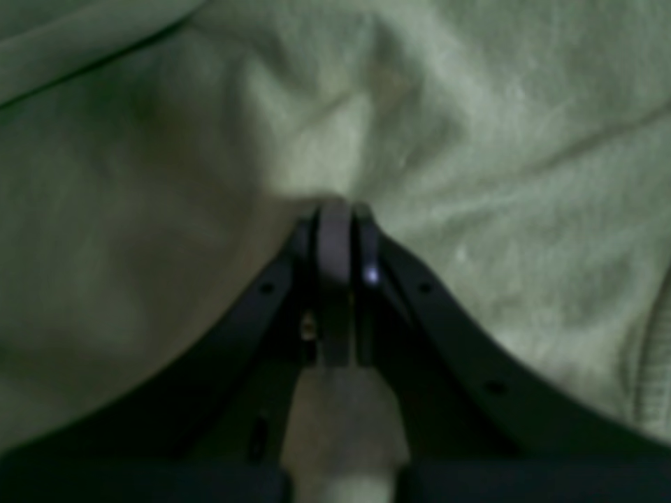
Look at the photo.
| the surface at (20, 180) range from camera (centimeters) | 13.4 |
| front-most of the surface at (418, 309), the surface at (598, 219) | surface at (418, 309) |
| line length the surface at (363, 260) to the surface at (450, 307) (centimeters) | 2.5 |
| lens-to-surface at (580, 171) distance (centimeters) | 12.2 |
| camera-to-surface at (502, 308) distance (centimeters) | 12.1 |
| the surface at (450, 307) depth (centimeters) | 7.5 |
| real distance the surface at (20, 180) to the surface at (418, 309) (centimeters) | 14.2 |
